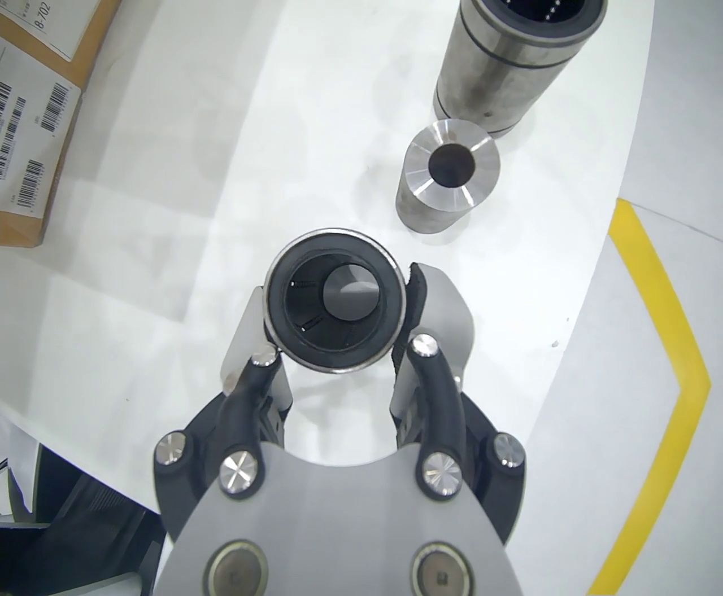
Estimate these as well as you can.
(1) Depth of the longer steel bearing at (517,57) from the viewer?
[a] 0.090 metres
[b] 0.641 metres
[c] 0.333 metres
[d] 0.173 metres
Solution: [a]
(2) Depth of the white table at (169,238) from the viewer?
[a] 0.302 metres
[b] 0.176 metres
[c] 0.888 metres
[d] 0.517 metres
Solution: [b]
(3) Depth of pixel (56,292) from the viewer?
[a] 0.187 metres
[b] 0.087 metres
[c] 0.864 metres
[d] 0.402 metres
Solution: [a]
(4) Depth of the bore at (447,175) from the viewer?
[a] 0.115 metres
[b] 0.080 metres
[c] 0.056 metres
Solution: [a]
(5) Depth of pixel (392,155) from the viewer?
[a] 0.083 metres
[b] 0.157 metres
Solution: [b]
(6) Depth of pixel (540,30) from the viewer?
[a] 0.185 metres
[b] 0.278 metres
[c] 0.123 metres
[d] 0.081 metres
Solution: [d]
